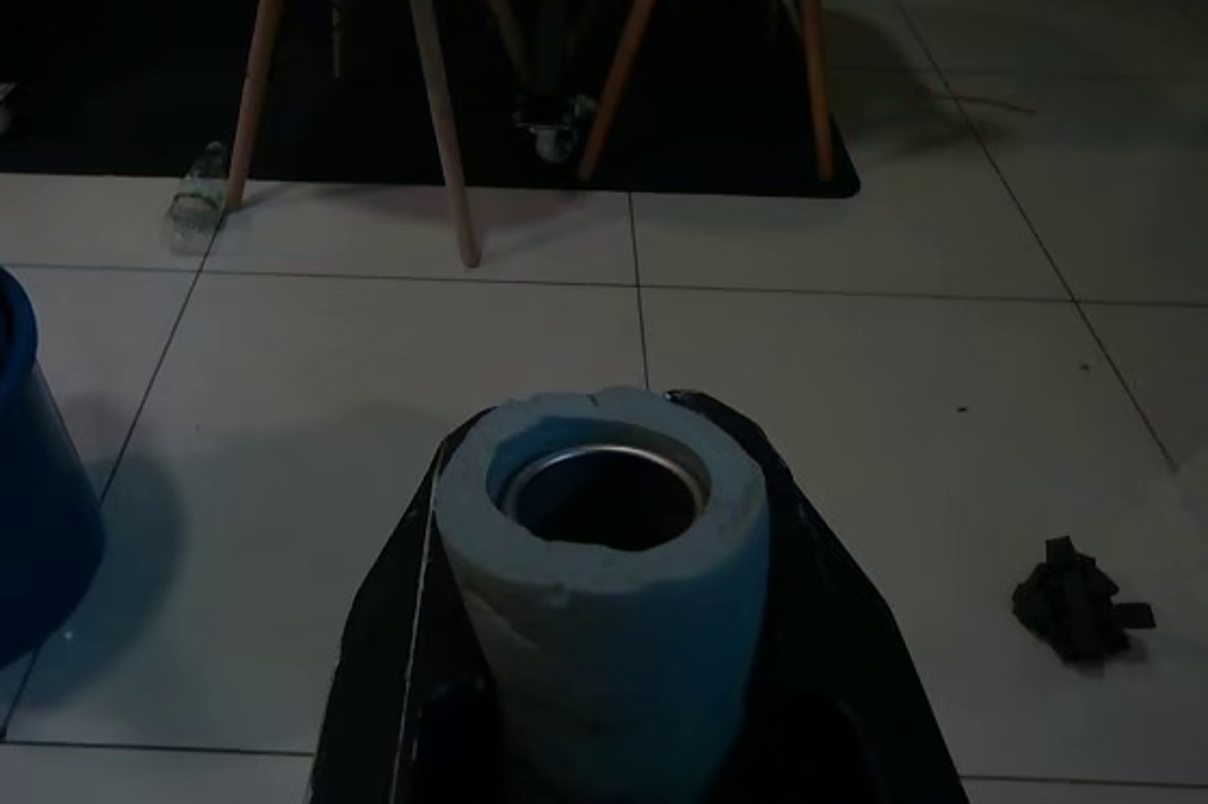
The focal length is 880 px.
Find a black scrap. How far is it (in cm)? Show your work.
Pixel: (1066, 604)
Opposite edges: (1048, 643), (1108, 575)
Apparent span = sqrt((1108 - 1048)^2 + (643 - 575)^2) = 91 px
Actual span ≈ 8.4 cm
Depth = focal length * actual span / apparent span = 880 * 8.4 / 91 = 81.2 cm
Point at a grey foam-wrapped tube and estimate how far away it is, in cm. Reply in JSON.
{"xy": [599, 668], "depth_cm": 6.3}
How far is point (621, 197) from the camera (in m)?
1.27
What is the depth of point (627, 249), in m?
1.19
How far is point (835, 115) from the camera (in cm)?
142.6
